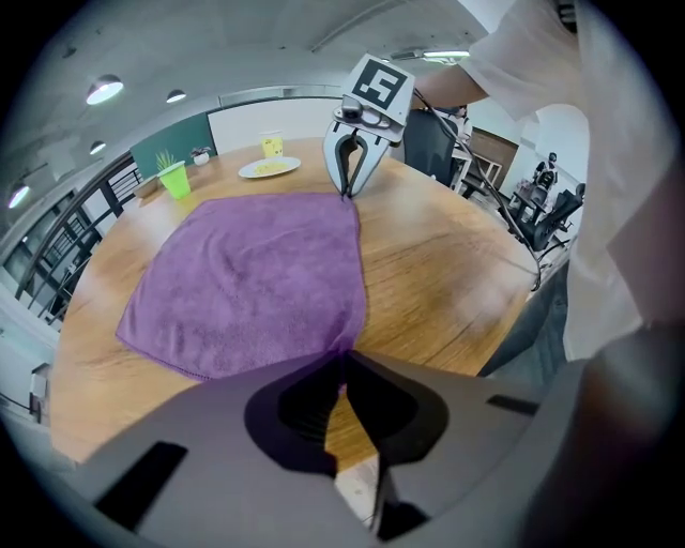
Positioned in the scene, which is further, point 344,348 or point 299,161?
point 299,161

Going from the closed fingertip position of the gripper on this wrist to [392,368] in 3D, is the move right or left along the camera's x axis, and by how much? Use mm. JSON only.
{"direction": "right", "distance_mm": 19}

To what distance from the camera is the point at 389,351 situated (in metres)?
0.113

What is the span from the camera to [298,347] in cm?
11.0

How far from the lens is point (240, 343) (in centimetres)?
10.8

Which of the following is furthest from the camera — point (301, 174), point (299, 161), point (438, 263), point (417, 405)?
point (299, 161)

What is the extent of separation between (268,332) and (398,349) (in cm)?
10.2

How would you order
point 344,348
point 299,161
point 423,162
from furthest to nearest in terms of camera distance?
1. point 423,162
2. point 299,161
3. point 344,348

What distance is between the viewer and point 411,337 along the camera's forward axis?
0.120 m

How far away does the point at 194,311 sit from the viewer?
0.390 ft

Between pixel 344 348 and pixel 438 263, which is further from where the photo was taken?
pixel 438 263

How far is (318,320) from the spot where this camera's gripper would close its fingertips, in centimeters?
3.3

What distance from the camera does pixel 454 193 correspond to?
0.322 meters

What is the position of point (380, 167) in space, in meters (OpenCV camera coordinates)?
(0.105, -0.279, 0.376)

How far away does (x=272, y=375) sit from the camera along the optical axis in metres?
0.067

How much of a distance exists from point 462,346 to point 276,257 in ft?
0.650

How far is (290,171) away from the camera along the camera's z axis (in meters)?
0.328

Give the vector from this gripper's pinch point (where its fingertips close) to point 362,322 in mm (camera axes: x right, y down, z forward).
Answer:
(9, -13, 17)

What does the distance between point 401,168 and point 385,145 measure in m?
0.247

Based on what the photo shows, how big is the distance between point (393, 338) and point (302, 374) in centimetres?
7.8

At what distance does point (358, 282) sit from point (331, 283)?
0.082 ft

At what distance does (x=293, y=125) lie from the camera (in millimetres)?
604

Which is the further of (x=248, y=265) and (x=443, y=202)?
(x=443, y=202)

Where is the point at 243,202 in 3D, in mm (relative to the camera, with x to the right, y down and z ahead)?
(-166, -120, 238)

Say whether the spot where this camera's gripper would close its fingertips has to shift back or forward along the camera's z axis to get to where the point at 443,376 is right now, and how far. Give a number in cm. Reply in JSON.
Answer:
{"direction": "back", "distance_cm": 5.1}

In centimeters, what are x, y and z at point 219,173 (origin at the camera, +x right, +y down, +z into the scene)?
(-34.2, -28.1, 35.1)

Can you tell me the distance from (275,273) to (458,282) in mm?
196
